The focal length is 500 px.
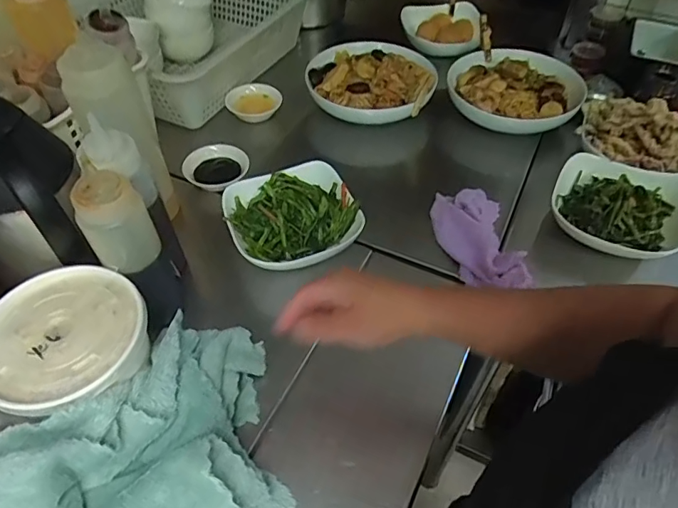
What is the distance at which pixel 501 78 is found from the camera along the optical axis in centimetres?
77.3

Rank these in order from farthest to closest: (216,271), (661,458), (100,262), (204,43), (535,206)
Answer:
(204,43) > (535,206) > (216,271) > (100,262) > (661,458)

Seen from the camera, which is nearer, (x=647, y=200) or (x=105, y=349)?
(x=105, y=349)

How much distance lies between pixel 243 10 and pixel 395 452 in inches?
34.99

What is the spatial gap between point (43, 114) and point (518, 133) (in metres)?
0.629

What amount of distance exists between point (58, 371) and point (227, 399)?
0.139 metres

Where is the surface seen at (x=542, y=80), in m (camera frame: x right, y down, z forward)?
(0.313, -0.267, 0.765)

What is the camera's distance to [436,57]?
0.916m

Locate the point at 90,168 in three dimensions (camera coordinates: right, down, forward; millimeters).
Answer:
(-205, -70, 410)

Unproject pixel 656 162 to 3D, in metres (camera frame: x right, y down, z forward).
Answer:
(0.411, -0.118, 0.643)

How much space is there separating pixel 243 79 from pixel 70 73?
0.472 meters

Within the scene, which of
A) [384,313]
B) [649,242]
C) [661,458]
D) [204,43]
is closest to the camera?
[661,458]

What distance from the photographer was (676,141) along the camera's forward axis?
642 millimetres

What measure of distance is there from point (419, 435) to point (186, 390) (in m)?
0.221

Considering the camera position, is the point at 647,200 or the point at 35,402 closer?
the point at 35,402

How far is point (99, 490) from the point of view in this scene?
38.7 centimetres

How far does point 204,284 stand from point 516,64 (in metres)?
0.592

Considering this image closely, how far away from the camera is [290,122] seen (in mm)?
802

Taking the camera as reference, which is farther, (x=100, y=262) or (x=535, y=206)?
(x=535, y=206)

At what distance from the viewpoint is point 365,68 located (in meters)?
0.777

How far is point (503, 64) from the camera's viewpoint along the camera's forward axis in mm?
809

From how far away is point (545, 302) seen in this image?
0.367 m

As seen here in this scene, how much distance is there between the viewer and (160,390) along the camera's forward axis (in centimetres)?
41.5
